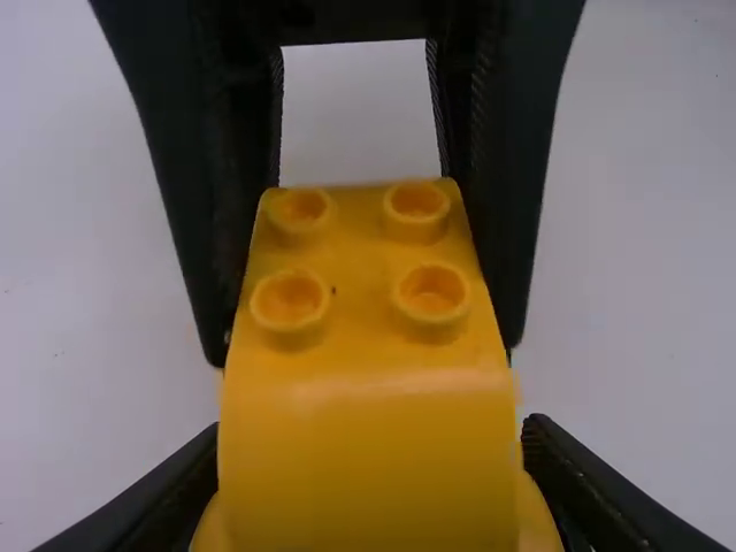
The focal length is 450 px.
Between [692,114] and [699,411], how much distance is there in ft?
0.47

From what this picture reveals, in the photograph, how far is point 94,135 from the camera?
7.58 inches

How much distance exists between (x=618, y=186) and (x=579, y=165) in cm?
1.7

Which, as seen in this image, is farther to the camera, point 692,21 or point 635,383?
point 692,21

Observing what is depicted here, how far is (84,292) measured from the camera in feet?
0.45

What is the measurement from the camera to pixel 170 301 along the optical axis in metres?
0.14

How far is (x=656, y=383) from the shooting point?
0.12 meters

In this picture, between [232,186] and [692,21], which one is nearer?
[232,186]

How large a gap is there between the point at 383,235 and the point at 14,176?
0.610ft

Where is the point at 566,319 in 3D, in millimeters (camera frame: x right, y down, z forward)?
(54, 11, 128)

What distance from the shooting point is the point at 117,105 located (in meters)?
0.21

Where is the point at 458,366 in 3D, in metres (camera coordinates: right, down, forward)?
(0.009, 0.010, 0.050)

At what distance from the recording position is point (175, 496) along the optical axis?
0.06 m

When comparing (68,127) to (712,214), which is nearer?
(712,214)

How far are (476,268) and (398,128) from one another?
5.64 inches

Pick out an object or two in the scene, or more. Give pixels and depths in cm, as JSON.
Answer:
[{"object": "studs", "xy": [428, 291], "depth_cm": 5.7}]

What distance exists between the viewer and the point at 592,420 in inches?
4.30

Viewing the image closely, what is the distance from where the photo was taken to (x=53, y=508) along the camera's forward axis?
100 millimetres
